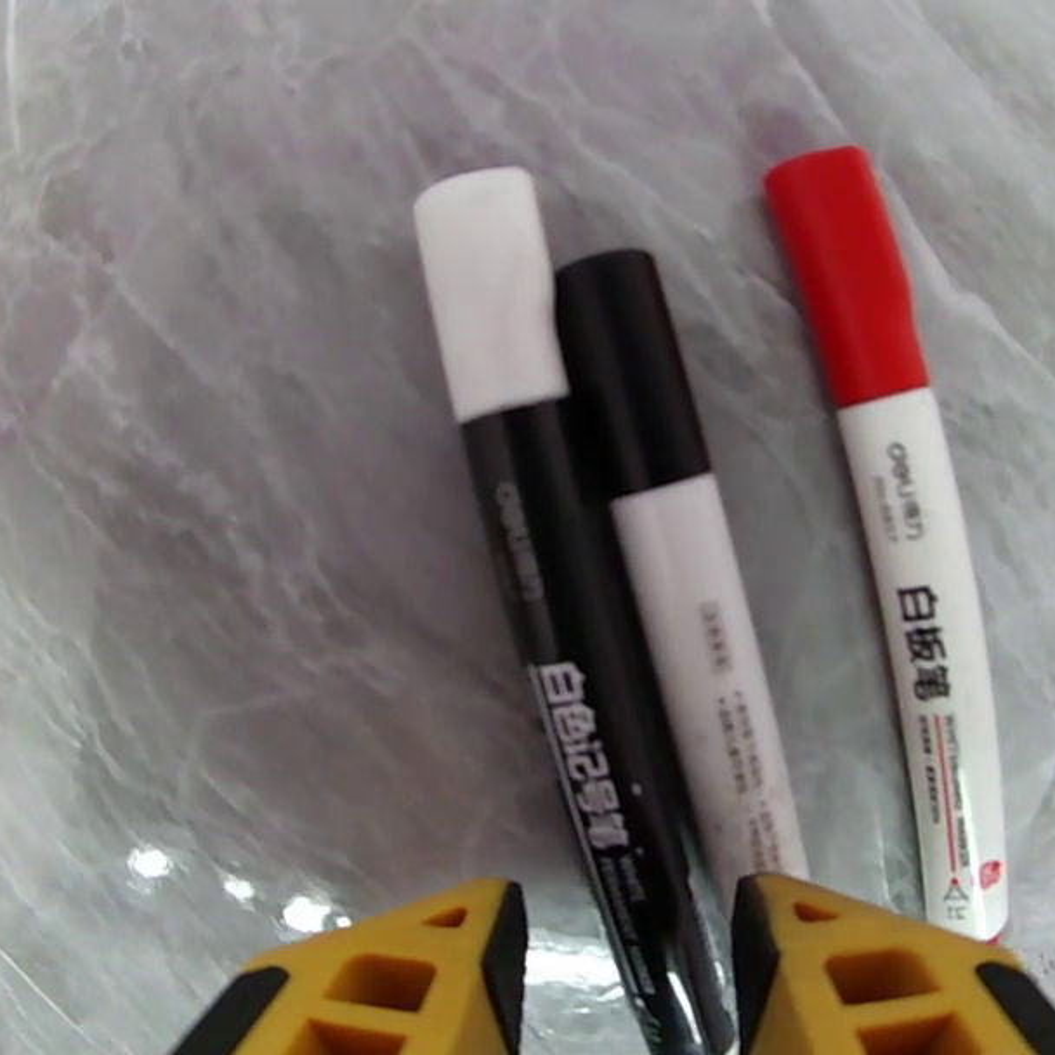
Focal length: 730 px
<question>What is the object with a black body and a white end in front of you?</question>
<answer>It is a marker pen with Chinese writing on it.</answer>
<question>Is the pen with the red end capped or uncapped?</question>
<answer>Capped</answer>
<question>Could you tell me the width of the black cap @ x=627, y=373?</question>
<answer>around 0.6 in</answer>
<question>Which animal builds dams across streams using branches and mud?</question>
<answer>Beavers build dams across streams using branches and mud.</answer>
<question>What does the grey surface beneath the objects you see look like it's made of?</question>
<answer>Polished marble or similar stone</answer>
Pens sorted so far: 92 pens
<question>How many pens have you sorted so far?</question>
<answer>92 pens</answer>
